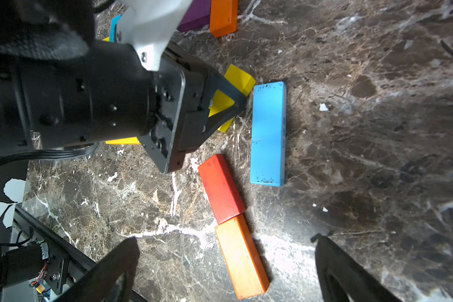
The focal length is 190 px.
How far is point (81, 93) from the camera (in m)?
0.09
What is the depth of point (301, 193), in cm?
16.1
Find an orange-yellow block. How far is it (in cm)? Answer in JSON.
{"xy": [250, 280], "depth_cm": 16.2}
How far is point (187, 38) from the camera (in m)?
0.25
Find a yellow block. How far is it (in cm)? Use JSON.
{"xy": [237, 77], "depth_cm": 18.9}
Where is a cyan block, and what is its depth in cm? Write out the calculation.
Pixel: (268, 132)
Edges: (252, 133), (285, 134)
Apparent span = √((285 − 252)² + (134 − 133)²) = 33 px
Actual span ≈ 3.0 cm
Distance from the camera = focal length × actual span ÷ apparent span = 190 × 3.0 ÷ 33 = 17.3 cm
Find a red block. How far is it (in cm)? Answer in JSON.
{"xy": [226, 202], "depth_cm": 18.2}
